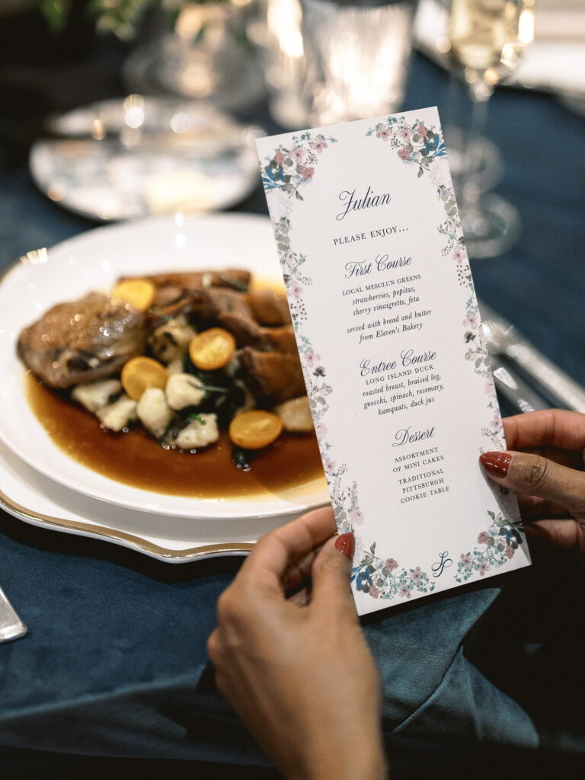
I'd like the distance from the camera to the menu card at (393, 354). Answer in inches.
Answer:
16.6 in
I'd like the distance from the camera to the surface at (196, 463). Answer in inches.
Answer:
20.6 in
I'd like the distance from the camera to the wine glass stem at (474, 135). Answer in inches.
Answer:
31.2 in
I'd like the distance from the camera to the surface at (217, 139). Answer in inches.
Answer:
29.4 in
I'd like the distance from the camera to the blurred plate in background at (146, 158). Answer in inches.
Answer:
28.6 in
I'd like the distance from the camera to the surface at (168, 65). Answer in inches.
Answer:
33.8 in
